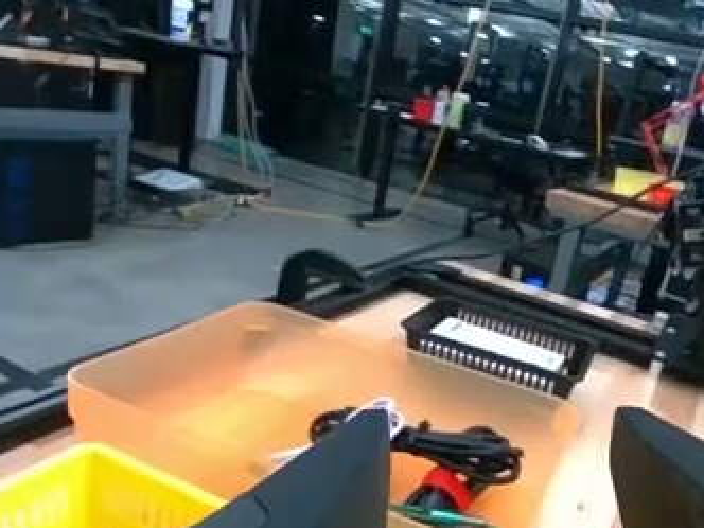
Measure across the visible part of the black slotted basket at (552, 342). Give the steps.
True size ≈ 16.5 cm
Edges: (409, 317), (585, 372)
Apparent size = √((585 − 409)² + (372 − 317)²) = 184 px
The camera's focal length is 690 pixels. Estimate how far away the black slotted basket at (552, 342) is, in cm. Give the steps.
Distance from the camera = focal length × true size ÷ apparent size = 690 × 16.5 ÷ 184 = 61.9 cm
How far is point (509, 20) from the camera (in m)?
4.587
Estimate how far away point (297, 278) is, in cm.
76.1
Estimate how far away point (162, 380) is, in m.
0.426
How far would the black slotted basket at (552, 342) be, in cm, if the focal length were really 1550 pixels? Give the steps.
Distance from the camera = focal length × true size ÷ apparent size = 1550 × 16.5 ÷ 184 = 139.0 cm
